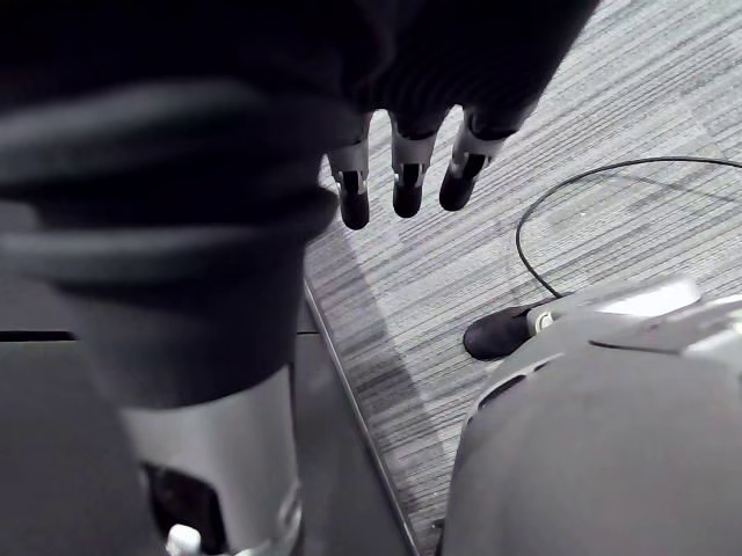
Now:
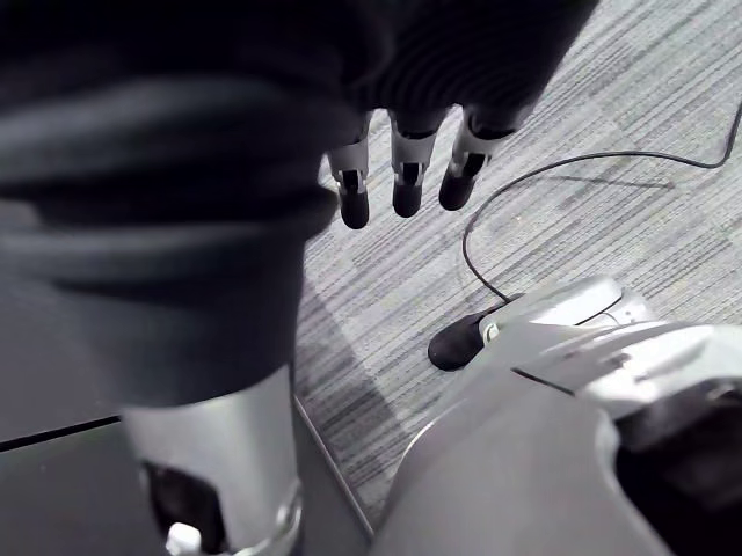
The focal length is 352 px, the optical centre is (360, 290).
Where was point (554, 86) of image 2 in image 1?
[644, 80]
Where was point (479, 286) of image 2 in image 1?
[528, 279]
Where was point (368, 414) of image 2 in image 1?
[392, 389]
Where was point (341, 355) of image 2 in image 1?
[373, 327]
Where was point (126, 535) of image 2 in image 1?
hidden
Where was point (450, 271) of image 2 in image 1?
[499, 260]
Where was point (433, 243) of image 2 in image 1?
[485, 229]
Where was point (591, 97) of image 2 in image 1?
[683, 97]
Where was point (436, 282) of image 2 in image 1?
[483, 268]
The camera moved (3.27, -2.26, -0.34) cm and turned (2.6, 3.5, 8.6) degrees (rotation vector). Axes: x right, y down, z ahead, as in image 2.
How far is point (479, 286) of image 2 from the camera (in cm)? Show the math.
Same point in image 1: (528, 279)
Lens distortion: small
Without the rotation = (528, 279) rotated by (-2.6, -3.5, -8.6) degrees = (500, 272)
Shift in x = 500 − 479 = 21 px
Pixels from centre = 500 − 360 = 140 px
Depth = (focal length × move right − pixels from centre × move ahead) / shift = (352 × 3.27 − 140 × (-0.34)) / 21 = (1151.04 − (-47.6)) / 21 = 1198.64 / 21 = 57.1 cm
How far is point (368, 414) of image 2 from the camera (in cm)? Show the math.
Same point in image 1: (392, 389)
Lens distortion: small
Without the rotation = (392, 389) rotated by (-2.6, -3.5, -8.6) degrees = (387, 402)
Shift in x = 387 − 368 = 19 px
Pixels from centre = 387 − 360 = 27 px
Depth = (focal length × move right − pixels from centre × move ahead) / shift = (352 × 3.27 − 27 × (-0.34)) / 19 = (1151.04 − (-9.18)) / 19 = 1160.22 / 19 = 61.1 cm
